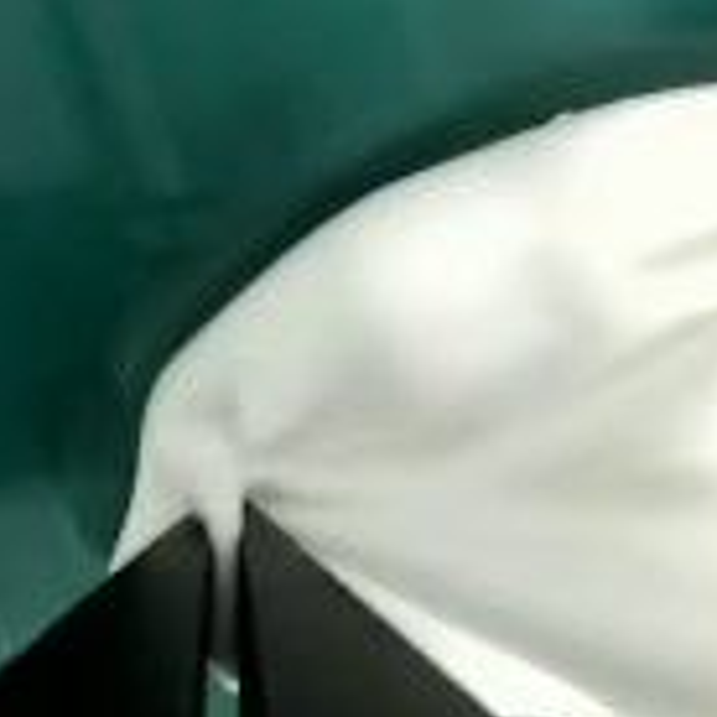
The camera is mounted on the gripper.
Measured in 3D, the distance from the spot at (262, 28) to the spot at (236, 90) is 0.3 inches.
From the lens, the spot at (132, 116) is about 5.6 inches away.
